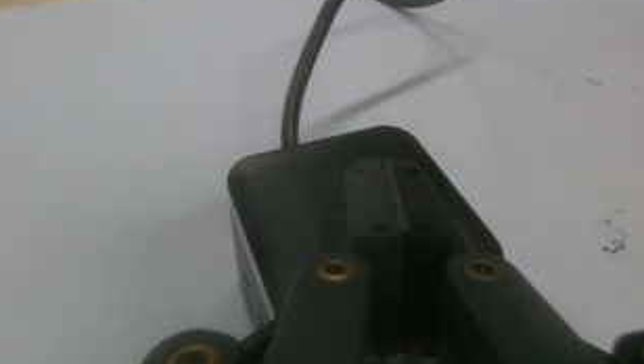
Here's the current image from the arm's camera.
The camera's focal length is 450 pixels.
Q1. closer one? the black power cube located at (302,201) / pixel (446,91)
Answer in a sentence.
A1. Between the black power cube located at (302,201) and pixel (446,91), the one that comes first in depth is the black power cube located at (302,201).

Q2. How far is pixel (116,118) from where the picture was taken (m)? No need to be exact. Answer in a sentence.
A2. Pixel (116,118) lies at roughly 0.22 m from the camera.

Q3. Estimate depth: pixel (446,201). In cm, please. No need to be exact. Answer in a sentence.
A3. The range from the camera to pixel (446,201) is 10 cm.

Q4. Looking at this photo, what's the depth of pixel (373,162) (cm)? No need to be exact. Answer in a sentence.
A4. From the lens, pixel (373,162) is about 11 cm away.

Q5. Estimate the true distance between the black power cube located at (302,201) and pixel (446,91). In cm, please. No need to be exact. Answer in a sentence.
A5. Between the black power cube located at (302,201) and pixel (446,91), the distance is 17 cm.

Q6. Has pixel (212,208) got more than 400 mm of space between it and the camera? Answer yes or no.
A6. No.

